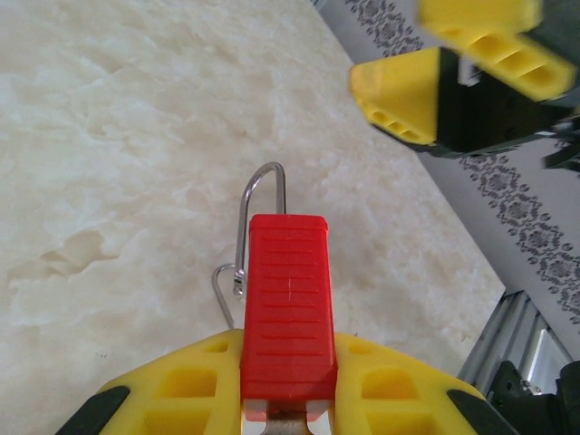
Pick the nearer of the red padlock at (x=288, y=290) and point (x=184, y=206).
the red padlock at (x=288, y=290)
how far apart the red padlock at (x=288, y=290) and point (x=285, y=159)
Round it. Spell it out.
thirty-five centimetres
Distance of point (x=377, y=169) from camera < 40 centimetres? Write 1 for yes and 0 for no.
0
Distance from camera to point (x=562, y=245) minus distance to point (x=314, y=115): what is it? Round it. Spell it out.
eight centimetres
